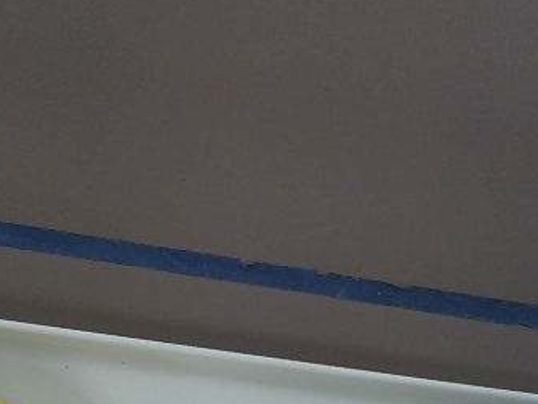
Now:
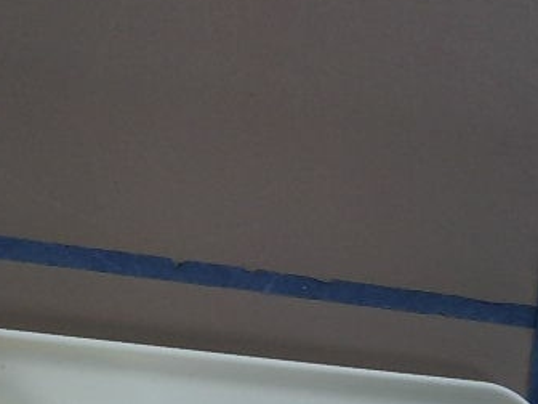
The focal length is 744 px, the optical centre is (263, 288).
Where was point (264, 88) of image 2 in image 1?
[343, 83]
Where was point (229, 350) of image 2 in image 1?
[300, 356]
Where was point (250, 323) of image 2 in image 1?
[322, 328]
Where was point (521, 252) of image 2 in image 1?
out of view
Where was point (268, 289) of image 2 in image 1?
[341, 293]
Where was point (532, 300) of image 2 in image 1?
out of view
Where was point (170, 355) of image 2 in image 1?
[239, 360]
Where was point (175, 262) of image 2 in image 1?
[245, 263]
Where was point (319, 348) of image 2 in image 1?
[394, 357]
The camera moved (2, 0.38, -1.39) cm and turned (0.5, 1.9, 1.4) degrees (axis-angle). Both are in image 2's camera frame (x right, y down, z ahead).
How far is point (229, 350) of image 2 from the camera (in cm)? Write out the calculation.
In image 1: (300, 356)
Lens distortion: small
Without the rotation = (300, 356) rotated by (-0.5, -1.9, -1.4) degrees = (277, 362)
Parallax in x = 277 − 229 = 48 px
Pixels from centre = 277 − 263 = 14 px
Depth = (focal length × move right − pixels from centre × move ahead) ÷ parallax = (744 × 2 − 14 × (-1.39)) ÷ 48 = (1488 − (-19.46)) ÷ 48 = 1507.46 ÷ 48 = 31.4 cm
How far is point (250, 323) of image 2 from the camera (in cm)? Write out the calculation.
In image 1: (322, 328)
Lens distortion: small
Without the rotation = (322, 328) rotated by (-0.5, -1.9, -1.4) degrees = (298, 333)
Parallax in x = 298 − 250 = 48 px
Pixels from centre = 298 − 263 = 35 px
Depth = (focal length × move right − pixels from centre × move ahead) ÷ parallax = (744 × 2 − 35 × (-1.39)) ÷ 48 = (1488 − (-48.65)) ÷ 48 = 1536.65 ÷ 48 = 32.0 cm
